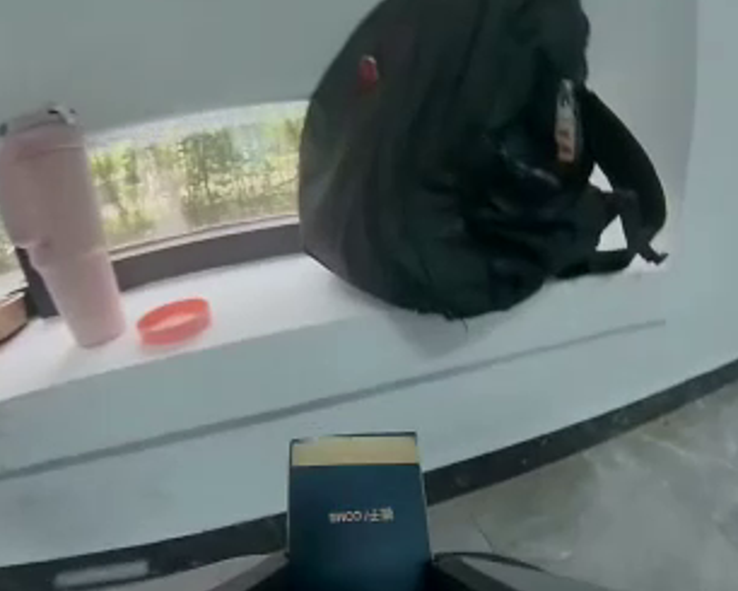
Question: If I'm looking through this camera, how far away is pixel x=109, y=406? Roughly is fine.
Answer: 32 centimeters

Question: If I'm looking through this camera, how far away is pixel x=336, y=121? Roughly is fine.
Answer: 37 centimeters

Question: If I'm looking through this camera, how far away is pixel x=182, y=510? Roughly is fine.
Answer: 39 centimeters

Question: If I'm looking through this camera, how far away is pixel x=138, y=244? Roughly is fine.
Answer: 59 centimeters

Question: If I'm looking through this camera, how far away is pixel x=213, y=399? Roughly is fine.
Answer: 35 centimeters

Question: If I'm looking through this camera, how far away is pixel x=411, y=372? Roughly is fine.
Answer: 41 centimeters

